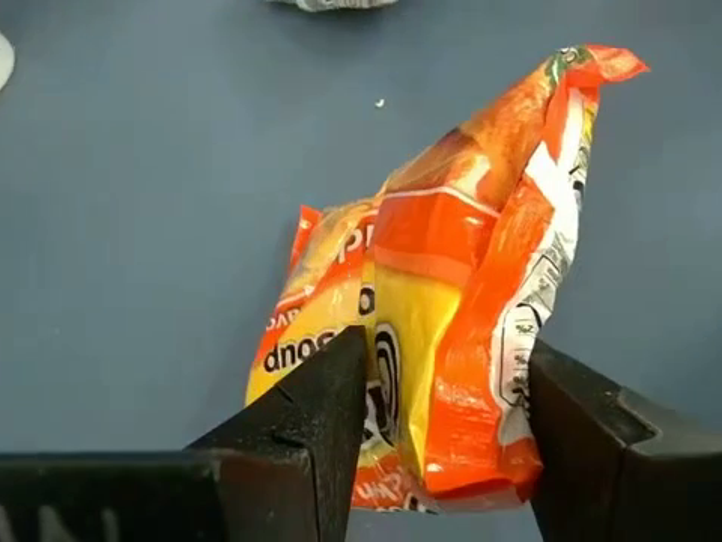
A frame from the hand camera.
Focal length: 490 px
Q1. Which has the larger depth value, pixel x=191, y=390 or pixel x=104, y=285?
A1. pixel x=104, y=285

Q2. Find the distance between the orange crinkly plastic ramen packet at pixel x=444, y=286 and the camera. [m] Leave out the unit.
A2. 0.086

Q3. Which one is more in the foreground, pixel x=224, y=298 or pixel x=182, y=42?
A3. pixel x=224, y=298

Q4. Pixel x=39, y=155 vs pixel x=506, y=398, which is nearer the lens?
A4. pixel x=506, y=398

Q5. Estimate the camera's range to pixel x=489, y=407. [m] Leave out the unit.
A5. 0.079

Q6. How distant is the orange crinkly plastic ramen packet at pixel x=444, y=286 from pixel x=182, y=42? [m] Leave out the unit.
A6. 0.272

